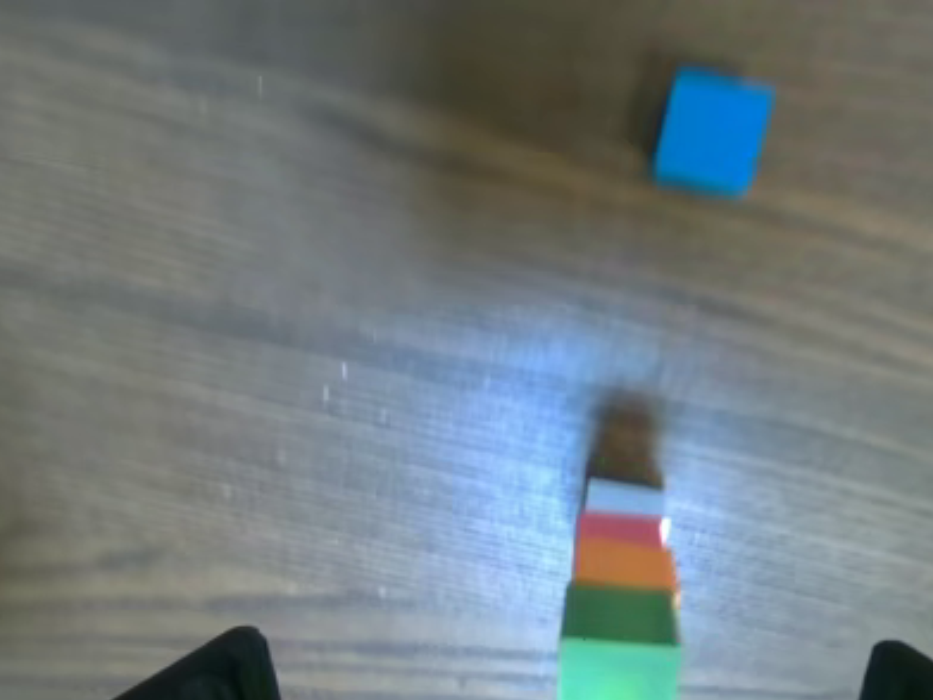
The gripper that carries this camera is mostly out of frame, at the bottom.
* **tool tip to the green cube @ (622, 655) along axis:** 4.8 cm
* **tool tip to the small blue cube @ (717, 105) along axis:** 15.1 cm
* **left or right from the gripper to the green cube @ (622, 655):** Right
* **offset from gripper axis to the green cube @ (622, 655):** Right by 1.1 cm / down by 4.2 cm
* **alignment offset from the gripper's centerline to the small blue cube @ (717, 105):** Right by 3.8 cm / up by 5.3 cm
